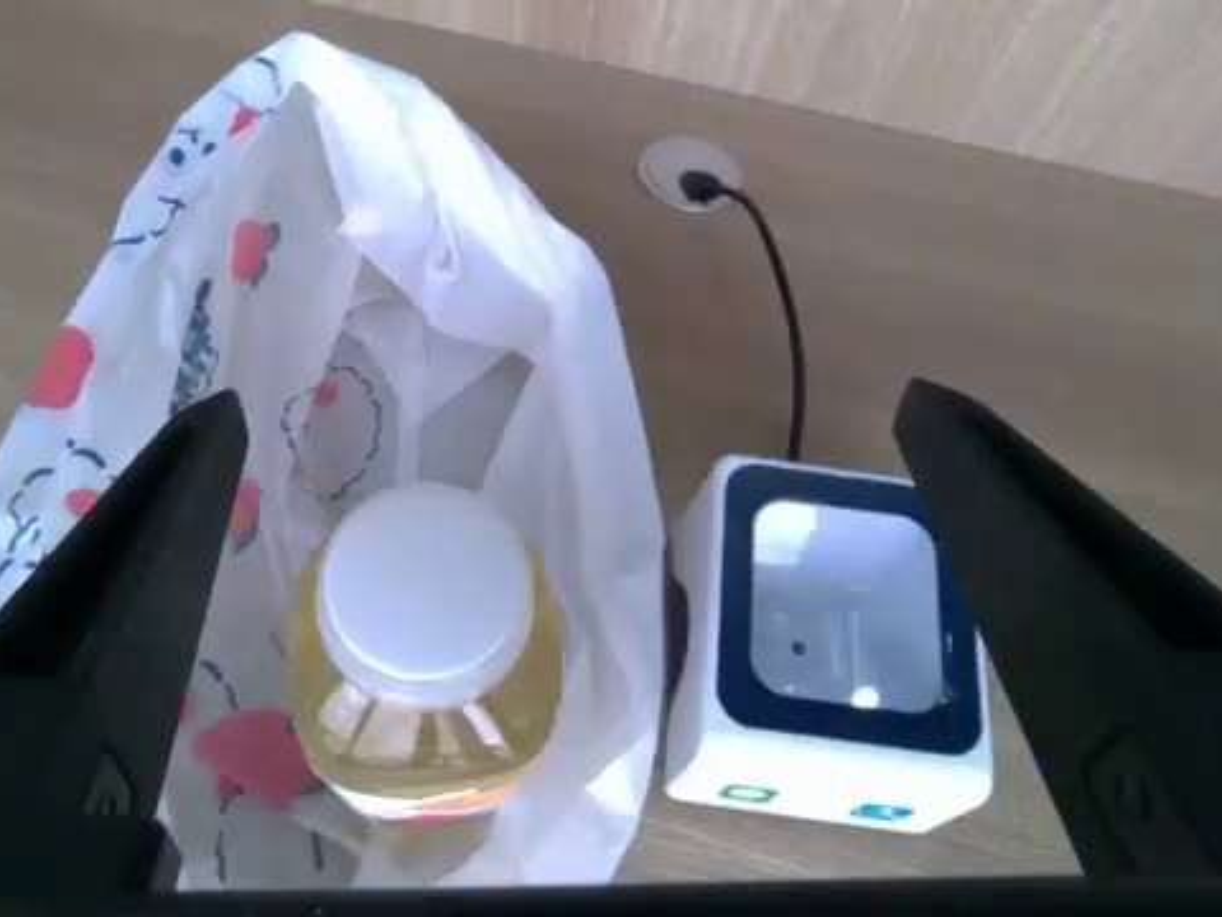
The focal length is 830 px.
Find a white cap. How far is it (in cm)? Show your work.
Location: (428, 564)
Edges: (425, 485), (425, 706)
Apparent size = 706 - 485 = 221 px
Physical size ~ 4.0 cm
Depth = focal length * physical size / apparent size = 830 * 4.0 / 221 = 15.0 cm
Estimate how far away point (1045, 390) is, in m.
0.418
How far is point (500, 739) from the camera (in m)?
0.175
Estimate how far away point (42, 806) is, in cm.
6.2
